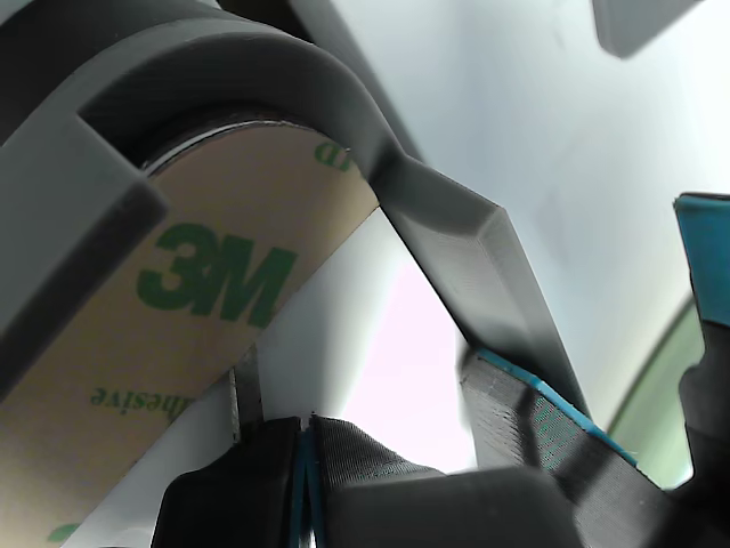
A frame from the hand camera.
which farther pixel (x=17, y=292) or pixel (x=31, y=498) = pixel (x=31, y=498)
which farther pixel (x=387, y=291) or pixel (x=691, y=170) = pixel (x=691, y=170)
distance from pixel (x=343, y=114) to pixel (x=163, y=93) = 29 millimetres
